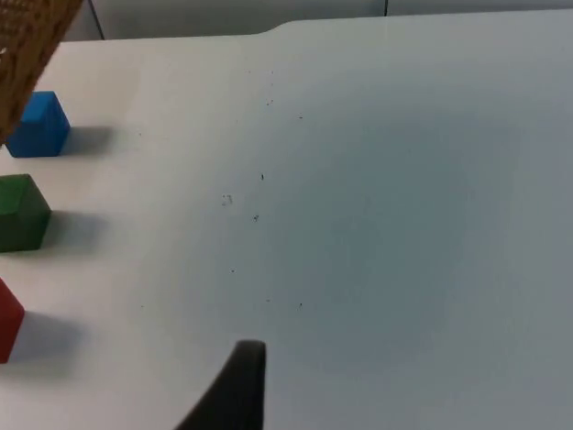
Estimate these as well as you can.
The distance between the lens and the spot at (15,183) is 19.9 inches.
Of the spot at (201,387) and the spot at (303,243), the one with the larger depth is the spot at (303,243).
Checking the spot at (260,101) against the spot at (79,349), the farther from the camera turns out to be the spot at (260,101).
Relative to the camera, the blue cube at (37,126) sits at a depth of 22.6 inches.
